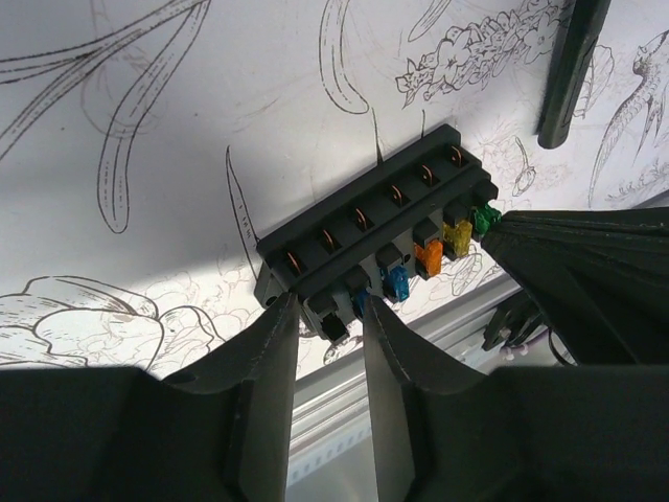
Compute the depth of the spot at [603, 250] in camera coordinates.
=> 11.9 cm
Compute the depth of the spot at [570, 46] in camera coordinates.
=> 17.2 cm
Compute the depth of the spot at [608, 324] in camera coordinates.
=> 12.7 cm
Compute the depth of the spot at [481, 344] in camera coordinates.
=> 40.6 cm
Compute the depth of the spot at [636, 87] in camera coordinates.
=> 25.0 cm
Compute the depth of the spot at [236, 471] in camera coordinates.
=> 6.6 cm
